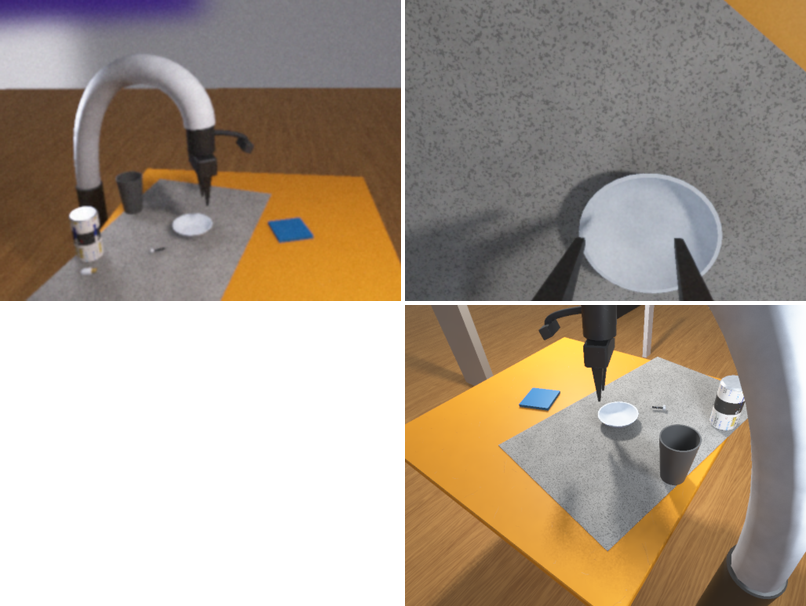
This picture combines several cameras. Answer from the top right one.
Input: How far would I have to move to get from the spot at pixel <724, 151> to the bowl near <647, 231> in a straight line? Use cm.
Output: Roughly 9.0 cm.
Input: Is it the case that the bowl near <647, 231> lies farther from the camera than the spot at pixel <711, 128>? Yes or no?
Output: Yes
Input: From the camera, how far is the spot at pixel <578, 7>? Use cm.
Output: 21.1 cm from the camera.
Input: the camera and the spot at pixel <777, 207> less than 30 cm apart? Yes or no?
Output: Yes
